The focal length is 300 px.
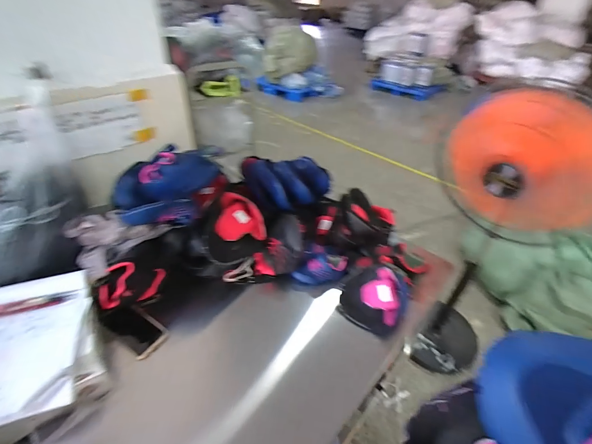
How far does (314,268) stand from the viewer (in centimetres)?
85.0

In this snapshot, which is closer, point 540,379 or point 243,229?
point 540,379

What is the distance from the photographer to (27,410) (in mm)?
500

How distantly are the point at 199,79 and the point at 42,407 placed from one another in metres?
1.053

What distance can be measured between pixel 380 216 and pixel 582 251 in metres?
1.419

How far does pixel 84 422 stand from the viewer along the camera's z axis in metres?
0.624

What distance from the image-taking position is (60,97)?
645 millimetres

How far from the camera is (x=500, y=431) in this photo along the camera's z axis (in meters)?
0.282

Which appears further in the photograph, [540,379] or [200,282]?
[200,282]

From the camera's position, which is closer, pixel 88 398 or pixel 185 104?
pixel 88 398

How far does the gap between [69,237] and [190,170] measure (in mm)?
335

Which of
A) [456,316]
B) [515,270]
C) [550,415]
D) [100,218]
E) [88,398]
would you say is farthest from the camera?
[515,270]

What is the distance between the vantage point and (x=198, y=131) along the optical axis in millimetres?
1254

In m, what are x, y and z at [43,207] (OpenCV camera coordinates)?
(-0.546, -0.032, 0.652)

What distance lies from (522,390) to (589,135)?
0.751 m

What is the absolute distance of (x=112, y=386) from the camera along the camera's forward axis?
677mm

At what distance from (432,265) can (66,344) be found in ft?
3.049

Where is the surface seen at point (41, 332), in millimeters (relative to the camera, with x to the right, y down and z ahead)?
(-530, 229, 628)

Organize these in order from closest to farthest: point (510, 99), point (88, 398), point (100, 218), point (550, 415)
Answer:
point (550, 415) < point (88, 398) < point (100, 218) < point (510, 99)

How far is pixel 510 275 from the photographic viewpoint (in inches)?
68.63

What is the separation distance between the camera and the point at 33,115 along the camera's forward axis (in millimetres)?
648

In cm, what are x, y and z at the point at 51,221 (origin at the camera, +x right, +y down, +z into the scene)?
(-54.4, -0.2, 67.0)

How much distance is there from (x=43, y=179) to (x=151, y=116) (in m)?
0.314
